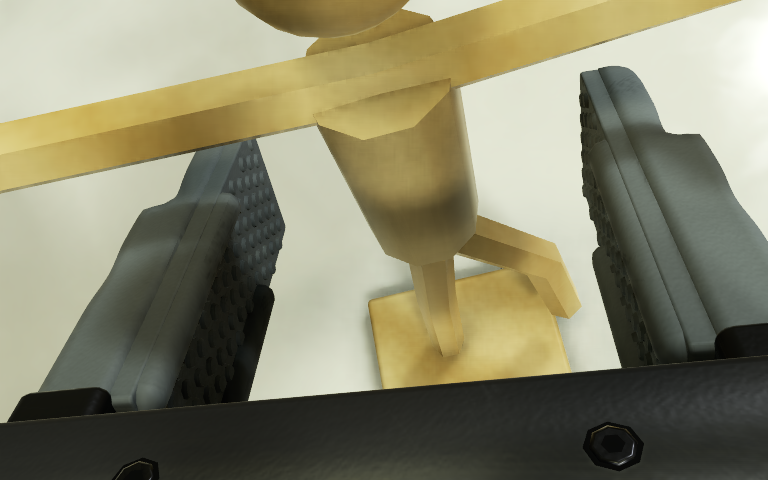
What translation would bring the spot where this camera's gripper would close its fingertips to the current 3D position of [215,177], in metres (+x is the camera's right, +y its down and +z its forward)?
(-0.039, 0.006, -0.020)

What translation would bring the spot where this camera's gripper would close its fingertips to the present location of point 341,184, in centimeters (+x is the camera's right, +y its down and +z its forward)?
(-2.5, -0.5, 14.4)

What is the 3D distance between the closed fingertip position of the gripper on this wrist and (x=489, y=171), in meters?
0.138

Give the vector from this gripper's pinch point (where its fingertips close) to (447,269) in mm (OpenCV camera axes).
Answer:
(8, 25, 26)

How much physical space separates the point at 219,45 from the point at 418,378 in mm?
189

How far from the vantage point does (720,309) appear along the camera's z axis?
0.082 meters

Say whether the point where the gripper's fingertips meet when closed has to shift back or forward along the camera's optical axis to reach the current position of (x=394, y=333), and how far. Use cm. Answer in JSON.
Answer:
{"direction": "forward", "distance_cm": 10.7}

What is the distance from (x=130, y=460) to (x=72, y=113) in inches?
2.42

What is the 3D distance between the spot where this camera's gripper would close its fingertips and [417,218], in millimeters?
25

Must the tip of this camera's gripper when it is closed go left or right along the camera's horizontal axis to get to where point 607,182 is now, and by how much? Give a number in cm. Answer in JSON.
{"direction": "right", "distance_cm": 2.6}

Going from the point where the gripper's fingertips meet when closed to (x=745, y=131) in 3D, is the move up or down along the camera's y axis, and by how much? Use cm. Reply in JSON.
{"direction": "up", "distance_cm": 2.3}

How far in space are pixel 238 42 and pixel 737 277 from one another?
0.959ft

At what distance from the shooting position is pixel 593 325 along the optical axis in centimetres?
25.5

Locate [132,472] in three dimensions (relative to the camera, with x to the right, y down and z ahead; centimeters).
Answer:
(-2.4, 2.2, 6.7)

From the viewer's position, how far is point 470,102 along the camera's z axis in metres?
0.300

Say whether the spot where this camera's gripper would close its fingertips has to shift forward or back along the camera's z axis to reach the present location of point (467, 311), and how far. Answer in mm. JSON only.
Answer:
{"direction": "forward", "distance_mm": 105}

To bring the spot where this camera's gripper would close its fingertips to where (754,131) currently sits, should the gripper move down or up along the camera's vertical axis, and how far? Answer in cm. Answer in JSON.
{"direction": "up", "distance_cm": 2.3}

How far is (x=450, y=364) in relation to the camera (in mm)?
251

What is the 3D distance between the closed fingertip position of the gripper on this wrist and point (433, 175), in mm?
34

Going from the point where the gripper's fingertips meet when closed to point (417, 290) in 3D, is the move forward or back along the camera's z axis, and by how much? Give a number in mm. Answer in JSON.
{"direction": "forward", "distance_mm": 44}
